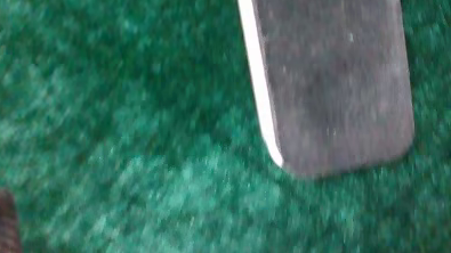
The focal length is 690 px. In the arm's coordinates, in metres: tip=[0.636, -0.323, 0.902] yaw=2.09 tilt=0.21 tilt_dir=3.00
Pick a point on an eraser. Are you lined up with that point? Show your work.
Eraser: at (319, 0)
Spot straight below the gripper: (210, 29)
Offset right in the picture ≈ 0.036 m
Offset up in the picture ≈ 0.016 m
Picture right, in the arm's axes = (cos(yaw), sin(yaw)) = (cos(2.09), sin(2.09)) = (-0.496, 0.868)
Picture up, in the arm's axes = (-sin(yaw), cos(yaw)) = (-0.868, -0.496)
Move = offset right × picture right + offset up × picture up = 0.036 × (-0.496, 0.868) + 0.016 × (-0.868, -0.496) = (-0.032, 0.023) m
Goal = tip + move = (0.636, -0.323) + (-0.032, 0.023) = (0.604, -0.300) m
Distance to move = √((-0.032)² + 0.023²) = 0.039 m
Lined up (within 0.02 m)? 0.039 ≥ 0.02, so no
